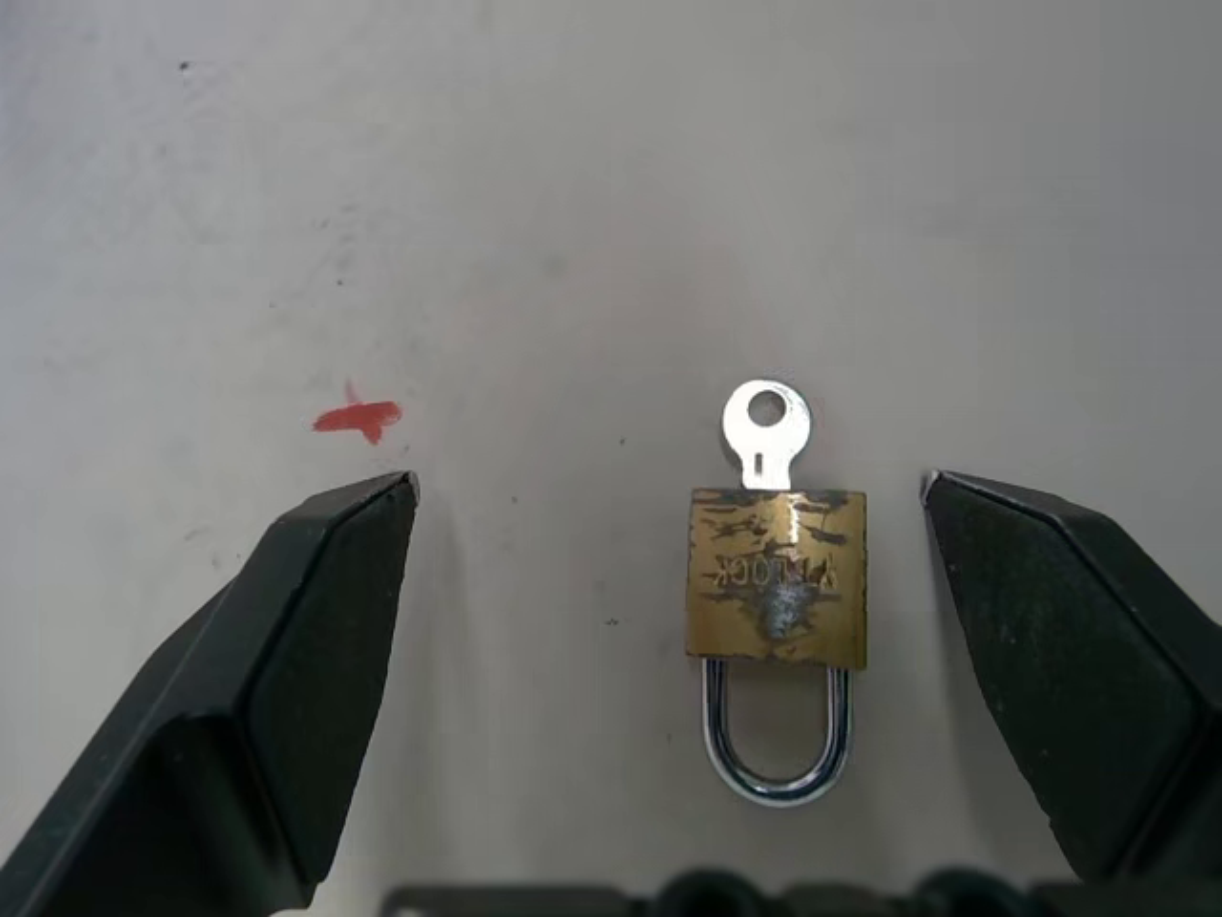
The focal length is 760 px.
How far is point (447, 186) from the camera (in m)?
0.12
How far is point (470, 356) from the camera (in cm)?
11.7
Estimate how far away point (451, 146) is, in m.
0.13
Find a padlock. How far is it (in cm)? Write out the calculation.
Pixel: (774, 553)
Edge pixels: (777, 383), (777, 807)
Apparent span = 807 − 383 = 424 px
Physical span ≈ 5.5 cm
Distance from the camera = focal length × physical span / apparent span = 760 × 5.5 / 424 = 9.9 cm
